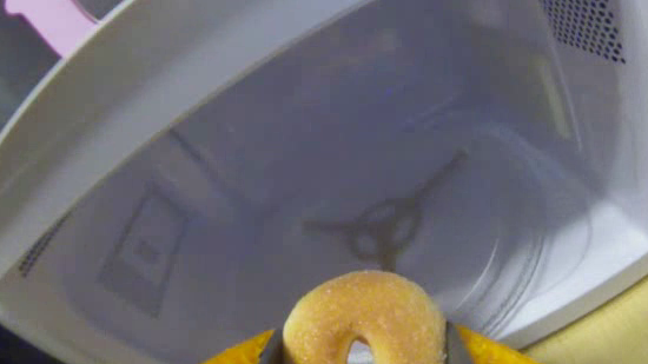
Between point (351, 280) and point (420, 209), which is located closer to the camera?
point (351, 280)

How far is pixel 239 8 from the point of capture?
0.065 m

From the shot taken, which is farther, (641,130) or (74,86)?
(641,130)

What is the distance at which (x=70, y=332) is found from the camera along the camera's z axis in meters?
0.134

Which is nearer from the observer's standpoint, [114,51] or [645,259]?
[114,51]

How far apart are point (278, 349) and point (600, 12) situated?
0.631 feet

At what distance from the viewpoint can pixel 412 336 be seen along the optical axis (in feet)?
0.398

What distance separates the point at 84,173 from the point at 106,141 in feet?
0.046

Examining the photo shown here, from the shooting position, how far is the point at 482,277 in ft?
0.607

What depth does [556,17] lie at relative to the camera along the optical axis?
0.440 ft

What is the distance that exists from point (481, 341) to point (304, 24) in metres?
0.128

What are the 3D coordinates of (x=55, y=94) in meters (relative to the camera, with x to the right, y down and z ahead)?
(-0.064, -0.023, 0.070)

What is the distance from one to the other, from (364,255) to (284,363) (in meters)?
0.129

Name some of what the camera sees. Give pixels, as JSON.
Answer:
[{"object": "sugared ring doughnut", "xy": [364, 351]}]

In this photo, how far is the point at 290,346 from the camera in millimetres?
129

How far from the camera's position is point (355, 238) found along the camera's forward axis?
0.865 feet

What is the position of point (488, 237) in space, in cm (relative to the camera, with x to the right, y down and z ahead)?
(9.6, 3.7, 20.3)

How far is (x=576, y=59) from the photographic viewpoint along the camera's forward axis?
0.455ft
